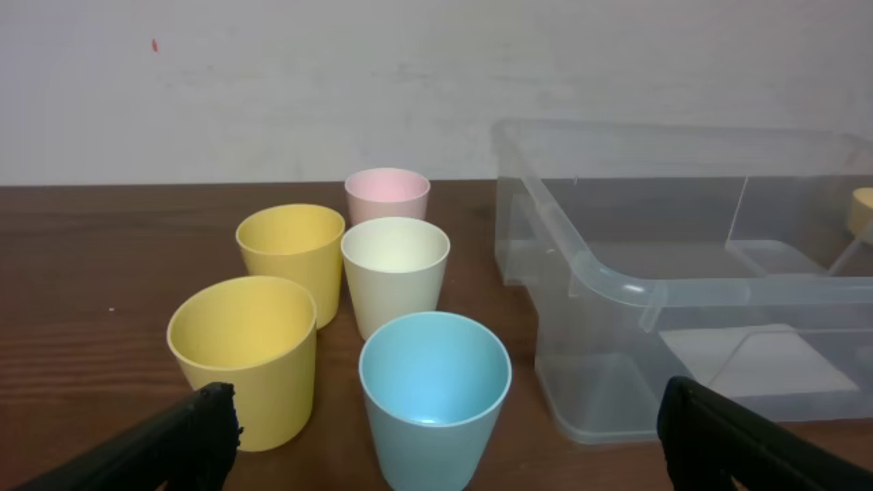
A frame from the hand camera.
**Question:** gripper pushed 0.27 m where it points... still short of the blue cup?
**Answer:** No

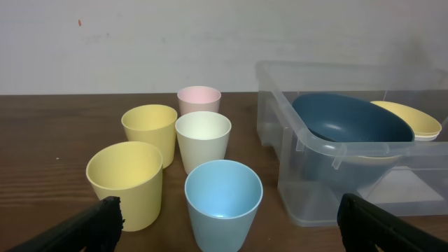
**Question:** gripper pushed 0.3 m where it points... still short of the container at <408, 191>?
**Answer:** No

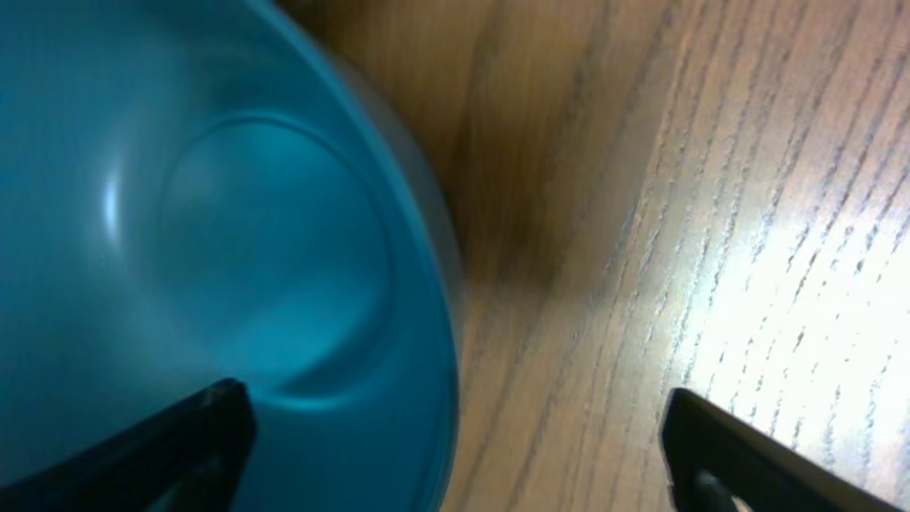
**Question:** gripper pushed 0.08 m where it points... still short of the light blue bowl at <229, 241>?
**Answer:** No

